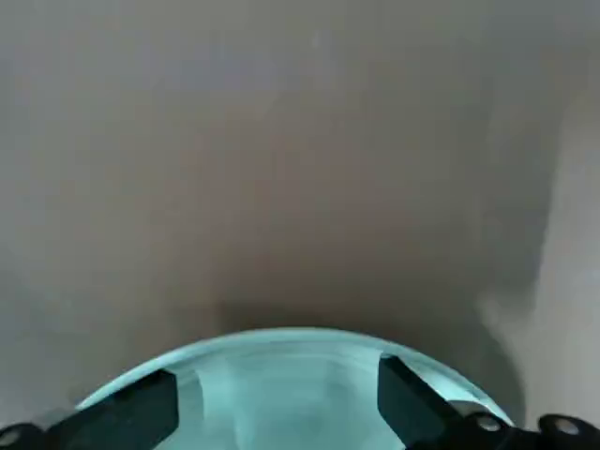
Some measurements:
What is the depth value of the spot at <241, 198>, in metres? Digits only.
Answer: 0.123
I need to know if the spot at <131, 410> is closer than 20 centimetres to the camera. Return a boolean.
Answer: True
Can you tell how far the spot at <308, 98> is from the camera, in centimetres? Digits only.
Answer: 11.5
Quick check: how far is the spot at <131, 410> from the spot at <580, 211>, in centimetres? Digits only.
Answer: 17.1
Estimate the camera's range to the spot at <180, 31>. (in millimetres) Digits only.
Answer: 105
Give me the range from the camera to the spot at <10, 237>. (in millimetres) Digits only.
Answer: 119
